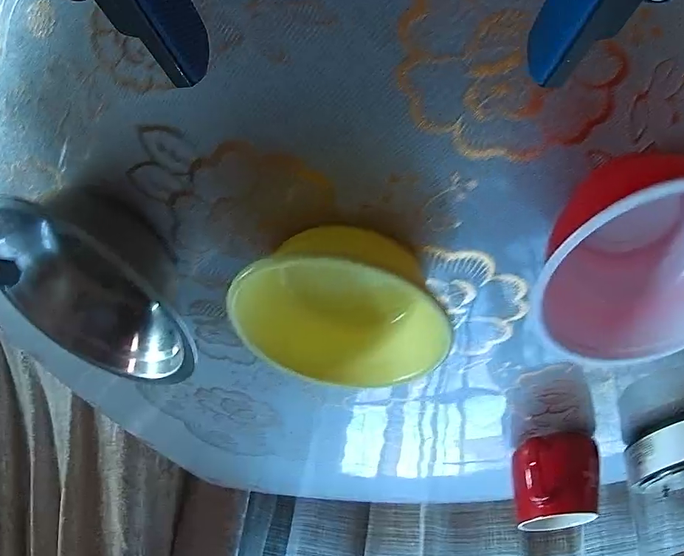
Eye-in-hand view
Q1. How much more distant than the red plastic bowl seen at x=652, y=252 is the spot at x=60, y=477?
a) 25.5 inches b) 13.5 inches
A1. a

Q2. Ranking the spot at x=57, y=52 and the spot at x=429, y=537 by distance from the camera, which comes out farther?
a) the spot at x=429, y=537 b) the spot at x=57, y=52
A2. a

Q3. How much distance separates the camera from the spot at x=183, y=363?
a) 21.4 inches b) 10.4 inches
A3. b

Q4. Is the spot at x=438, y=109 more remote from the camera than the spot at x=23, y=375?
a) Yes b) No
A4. b

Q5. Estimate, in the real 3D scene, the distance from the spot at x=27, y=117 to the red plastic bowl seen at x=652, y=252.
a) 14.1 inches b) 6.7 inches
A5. a

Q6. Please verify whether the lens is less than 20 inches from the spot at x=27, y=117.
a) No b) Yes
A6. b

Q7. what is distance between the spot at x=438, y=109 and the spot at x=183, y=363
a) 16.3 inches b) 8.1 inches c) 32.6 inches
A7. b

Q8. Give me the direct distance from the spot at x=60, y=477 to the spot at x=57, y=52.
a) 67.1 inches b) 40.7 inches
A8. b

